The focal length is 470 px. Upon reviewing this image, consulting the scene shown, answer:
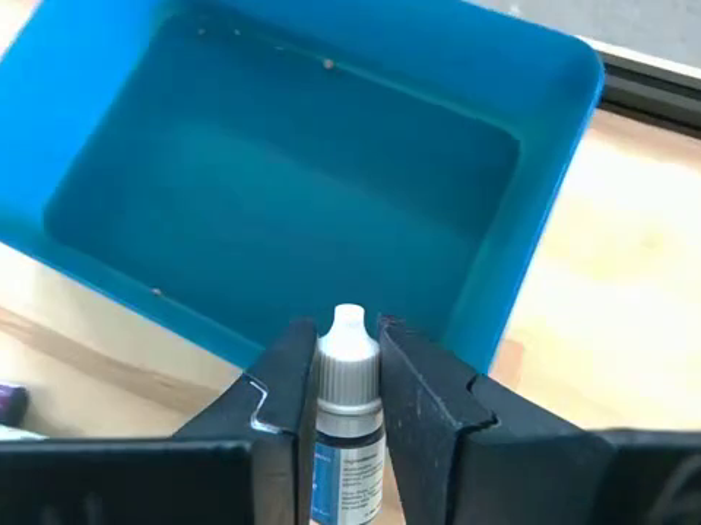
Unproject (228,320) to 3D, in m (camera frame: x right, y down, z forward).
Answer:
(-0.064, 0.030, 0.245)

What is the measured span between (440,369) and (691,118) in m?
0.270

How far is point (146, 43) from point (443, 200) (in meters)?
0.205

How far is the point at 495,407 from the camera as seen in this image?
0.218ft

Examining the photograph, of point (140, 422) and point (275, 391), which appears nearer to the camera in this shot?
point (275, 391)

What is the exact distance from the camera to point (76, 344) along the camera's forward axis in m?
0.243

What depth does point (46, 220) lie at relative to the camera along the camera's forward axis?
25.7cm

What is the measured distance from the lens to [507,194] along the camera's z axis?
0.844ft

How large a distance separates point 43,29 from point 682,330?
351mm

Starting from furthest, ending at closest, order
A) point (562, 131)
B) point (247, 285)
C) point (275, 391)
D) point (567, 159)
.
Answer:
point (247, 285), point (562, 131), point (567, 159), point (275, 391)

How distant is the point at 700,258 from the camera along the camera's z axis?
255 mm

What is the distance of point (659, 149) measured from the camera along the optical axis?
270 millimetres

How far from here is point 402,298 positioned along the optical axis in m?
0.247

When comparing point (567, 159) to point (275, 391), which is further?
point (567, 159)

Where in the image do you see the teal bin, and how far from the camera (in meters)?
(282, 190), 0.262 meters

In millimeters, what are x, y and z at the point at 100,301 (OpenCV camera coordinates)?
(-136, 21, 249)

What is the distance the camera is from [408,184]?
0.262m

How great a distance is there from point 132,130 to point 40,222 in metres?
0.074
